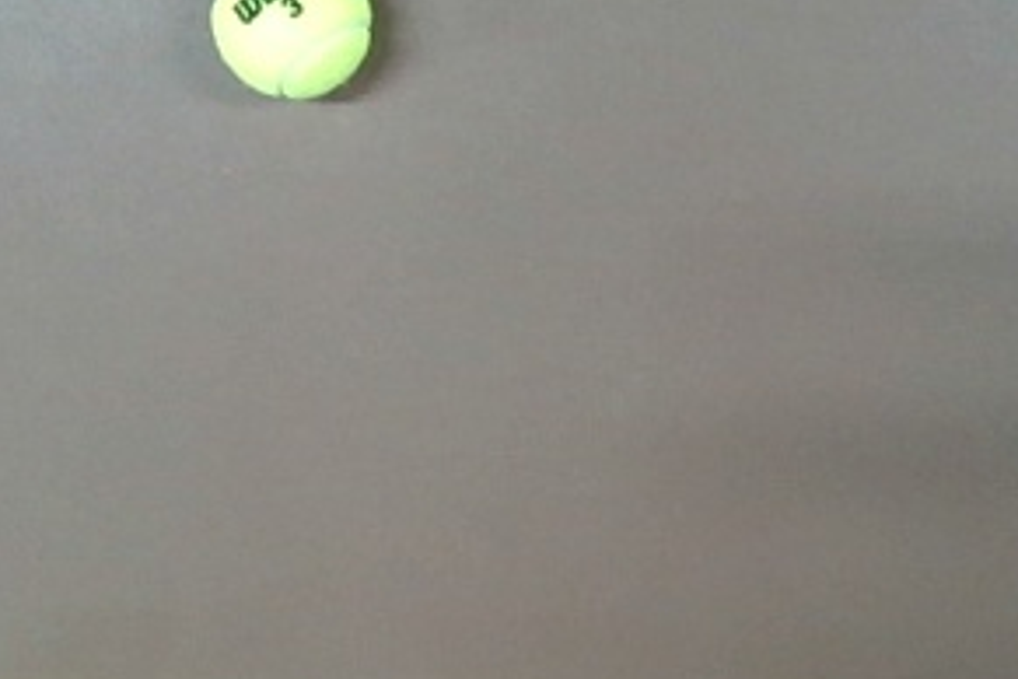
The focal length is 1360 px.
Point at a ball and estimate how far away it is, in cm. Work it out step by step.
Position in the image: (292, 15)
Edge pixels: (215, 17), (369, 17)
Size in pixels = 369 − 215 = 154 px
True size ≈ 6.5 cm
Distance = focal length × true size / size in pixels = 1360 × 6.5 / 154 = 57.4 cm
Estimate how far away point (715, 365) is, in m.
0.653
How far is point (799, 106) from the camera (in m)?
0.628
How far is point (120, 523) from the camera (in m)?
0.679
